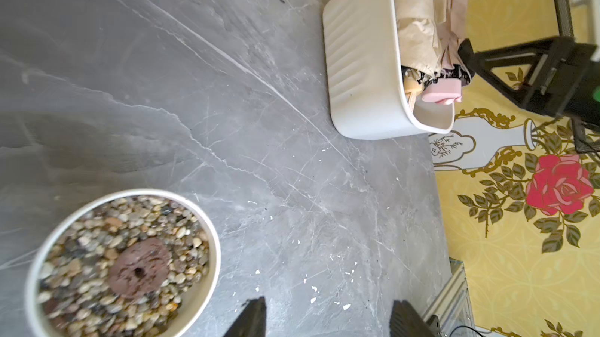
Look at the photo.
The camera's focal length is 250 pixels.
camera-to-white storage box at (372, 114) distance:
33.0 centimeters.
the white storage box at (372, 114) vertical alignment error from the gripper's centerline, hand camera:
Up by 0.3 centimeters.
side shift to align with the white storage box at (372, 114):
Right by 6.2 centimeters.
